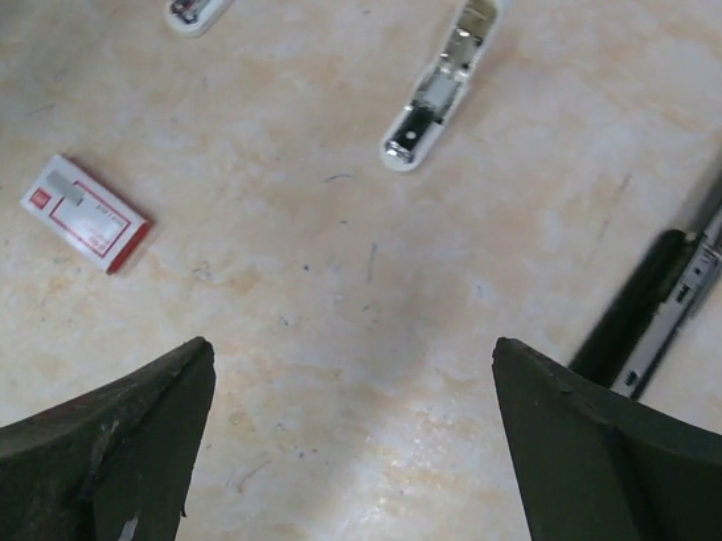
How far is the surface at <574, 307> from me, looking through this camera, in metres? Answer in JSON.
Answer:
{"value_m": 0.306}
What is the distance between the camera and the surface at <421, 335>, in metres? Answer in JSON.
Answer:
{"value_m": 0.306}
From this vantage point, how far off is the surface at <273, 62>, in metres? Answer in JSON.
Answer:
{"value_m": 0.324}
